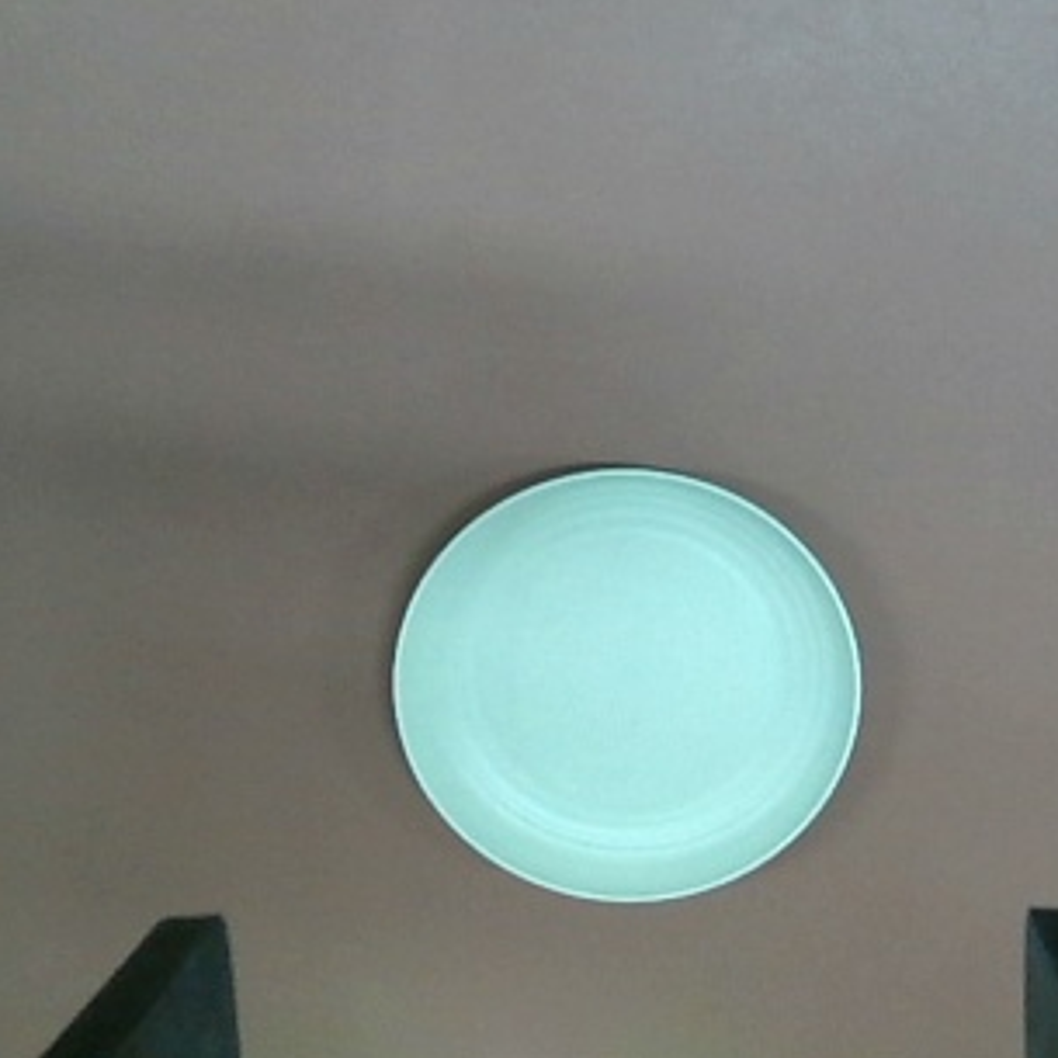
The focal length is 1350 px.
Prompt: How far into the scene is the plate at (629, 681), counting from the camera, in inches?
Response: 26 inches

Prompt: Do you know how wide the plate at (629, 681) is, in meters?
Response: 0.22 meters

